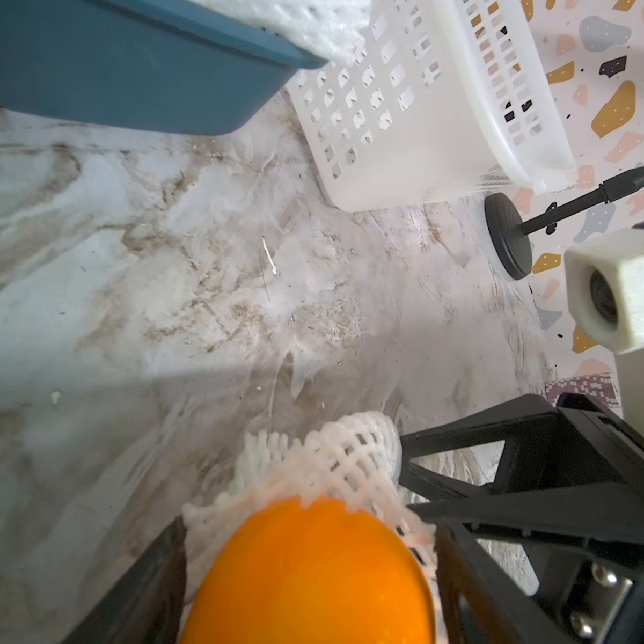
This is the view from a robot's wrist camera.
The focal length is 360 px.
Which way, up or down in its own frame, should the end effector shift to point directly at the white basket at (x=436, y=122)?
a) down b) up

b

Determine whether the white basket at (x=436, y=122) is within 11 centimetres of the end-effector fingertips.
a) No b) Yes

a

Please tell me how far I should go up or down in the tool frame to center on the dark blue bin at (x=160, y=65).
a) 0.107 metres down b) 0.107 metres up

b

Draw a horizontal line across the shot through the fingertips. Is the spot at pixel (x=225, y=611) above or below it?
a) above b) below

b

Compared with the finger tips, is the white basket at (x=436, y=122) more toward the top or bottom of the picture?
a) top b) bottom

a

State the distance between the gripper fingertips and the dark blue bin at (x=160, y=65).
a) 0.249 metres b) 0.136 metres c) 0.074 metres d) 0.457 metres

b

